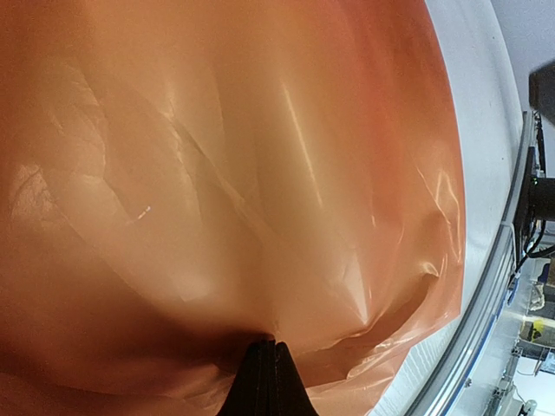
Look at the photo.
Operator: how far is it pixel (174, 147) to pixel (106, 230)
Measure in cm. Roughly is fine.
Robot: My estimate is 3cm.
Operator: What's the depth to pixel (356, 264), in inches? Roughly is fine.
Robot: It's roughly 4in from the lens.
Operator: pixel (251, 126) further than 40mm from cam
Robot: yes
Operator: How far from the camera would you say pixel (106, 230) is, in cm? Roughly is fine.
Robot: Depth: 6cm.
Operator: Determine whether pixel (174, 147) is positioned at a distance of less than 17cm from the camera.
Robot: yes
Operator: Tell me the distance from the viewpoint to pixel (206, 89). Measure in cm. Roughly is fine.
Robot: Depth: 8cm.
